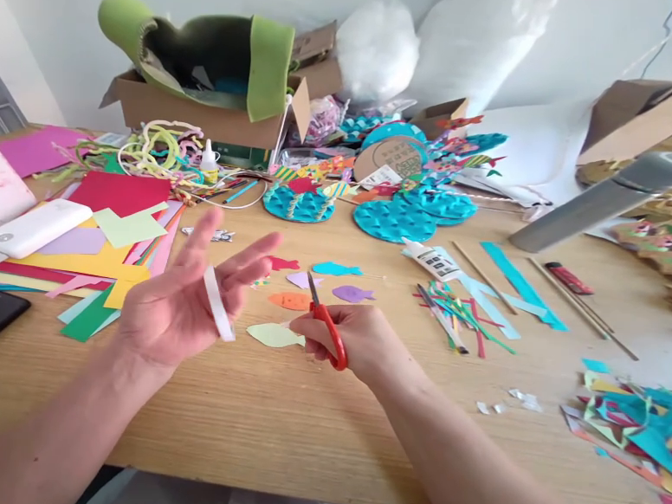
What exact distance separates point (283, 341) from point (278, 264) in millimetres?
156

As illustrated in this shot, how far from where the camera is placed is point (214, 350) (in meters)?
0.28

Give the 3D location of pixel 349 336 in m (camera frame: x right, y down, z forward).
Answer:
(0.011, 0.095, 0.239)

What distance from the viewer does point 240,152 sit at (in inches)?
25.54

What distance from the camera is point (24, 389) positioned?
0.17 metres

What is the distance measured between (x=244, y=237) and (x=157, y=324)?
31.7 cm

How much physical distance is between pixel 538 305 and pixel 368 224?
0.968 ft

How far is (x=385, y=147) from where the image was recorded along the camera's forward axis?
688 mm

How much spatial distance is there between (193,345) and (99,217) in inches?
14.94

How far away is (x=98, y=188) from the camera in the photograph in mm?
398

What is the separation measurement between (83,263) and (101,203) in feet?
0.58

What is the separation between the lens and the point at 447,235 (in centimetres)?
61.8

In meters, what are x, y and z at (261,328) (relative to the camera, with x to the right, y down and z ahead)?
(-0.087, 0.126, 0.320)

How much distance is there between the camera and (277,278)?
39.7 cm

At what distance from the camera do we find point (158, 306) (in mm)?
153

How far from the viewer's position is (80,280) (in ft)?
0.87

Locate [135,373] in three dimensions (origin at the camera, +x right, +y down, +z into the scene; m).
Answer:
(-0.135, 0.114, 0.148)

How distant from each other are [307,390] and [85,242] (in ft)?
1.32
